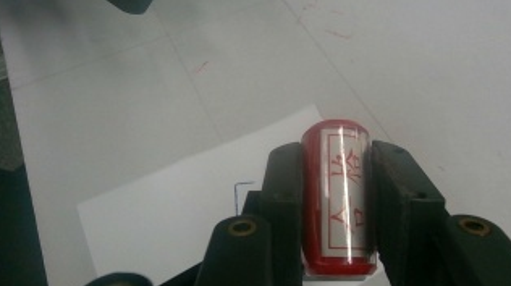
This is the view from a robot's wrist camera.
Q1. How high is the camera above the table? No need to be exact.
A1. 7 inches

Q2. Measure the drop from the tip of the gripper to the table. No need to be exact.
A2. 3 inches

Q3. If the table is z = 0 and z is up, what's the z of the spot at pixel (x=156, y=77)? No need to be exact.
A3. 0 inches

